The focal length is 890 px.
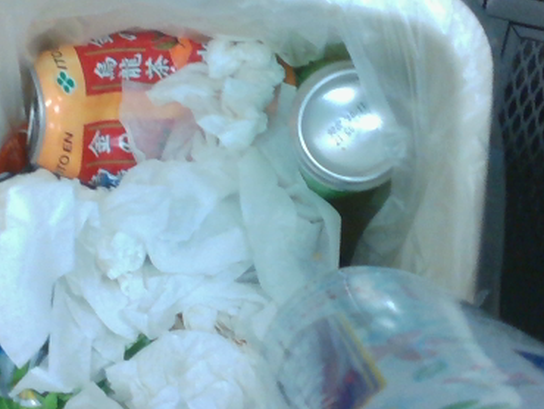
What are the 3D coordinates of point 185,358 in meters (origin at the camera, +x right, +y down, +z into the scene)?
(-0.041, 0.073, 0.426)

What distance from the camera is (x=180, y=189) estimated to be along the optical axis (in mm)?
429

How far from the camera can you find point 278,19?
41.0cm

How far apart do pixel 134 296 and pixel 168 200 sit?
0.158 feet

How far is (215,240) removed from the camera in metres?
0.432

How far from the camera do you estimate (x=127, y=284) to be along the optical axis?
0.423 metres

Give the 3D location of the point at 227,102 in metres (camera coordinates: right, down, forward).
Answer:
(-0.022, -0.050, 0.432)

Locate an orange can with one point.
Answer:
(100, 106)

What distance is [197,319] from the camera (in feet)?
1.403

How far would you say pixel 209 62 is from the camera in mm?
431

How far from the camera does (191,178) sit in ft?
1.414

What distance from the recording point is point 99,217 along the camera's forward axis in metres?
0.419
